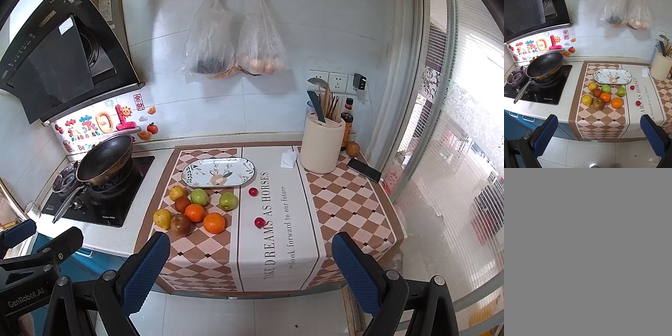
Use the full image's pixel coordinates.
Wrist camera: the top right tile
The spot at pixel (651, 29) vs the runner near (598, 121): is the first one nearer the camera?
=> No.
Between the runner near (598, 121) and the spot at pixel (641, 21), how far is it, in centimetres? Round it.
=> 67 cm.
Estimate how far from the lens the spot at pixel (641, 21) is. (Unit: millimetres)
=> 489 mm.
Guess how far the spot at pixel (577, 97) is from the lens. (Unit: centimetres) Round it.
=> 62 cm.
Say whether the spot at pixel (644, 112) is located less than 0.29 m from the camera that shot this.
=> No.
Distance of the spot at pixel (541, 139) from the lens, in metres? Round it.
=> 0.07 m.
